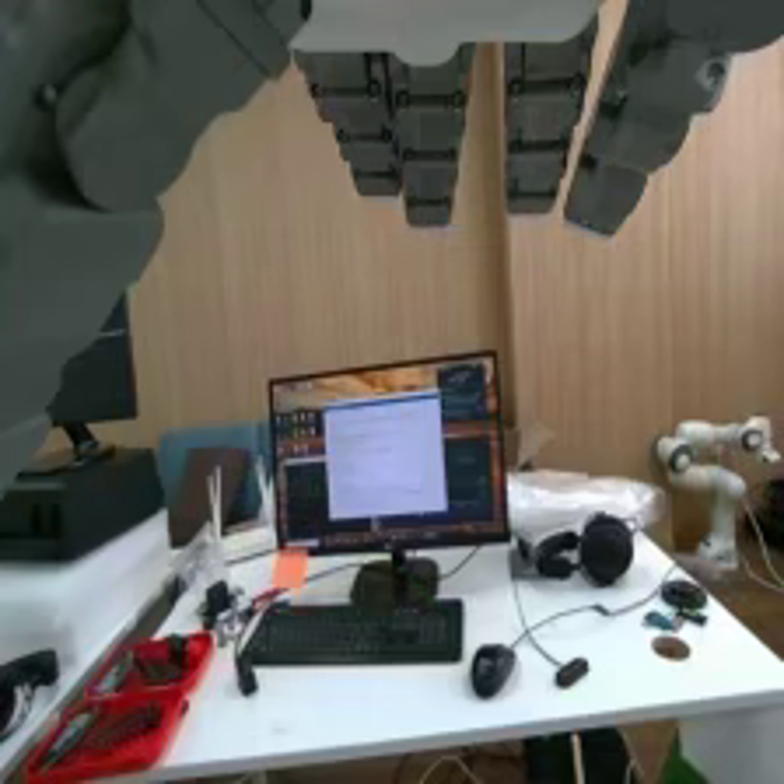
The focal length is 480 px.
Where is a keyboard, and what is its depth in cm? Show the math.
Pixel: (285, 635)
Edges: (253, 639), (459, 630)
Apparent span = sqrt((459 - 253)^2 + (639 - 630)^2) = 206 px
Actual span ≈ 42.0 cm
Depth = focal length * actual span / apparent span = 480 * 42.0 / 206 = 97.9 cm
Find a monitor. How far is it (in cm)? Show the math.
Pixel: (386, 460)
Edges: (274, 471), (501, 457)
Apparent span = sqrt((501 - 274)^2 + (471 - 457)^2) = 227 px
Actual span ≈ 52.0 cm
Depth = focal length * actual span / apparent span = 480 * 52.0 / 227 = 110.0 cm
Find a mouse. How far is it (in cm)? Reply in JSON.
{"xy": [495, 666], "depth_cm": 78.8}
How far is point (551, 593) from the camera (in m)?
1.01
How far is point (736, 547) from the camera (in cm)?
263.3
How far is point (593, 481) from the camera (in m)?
1.19
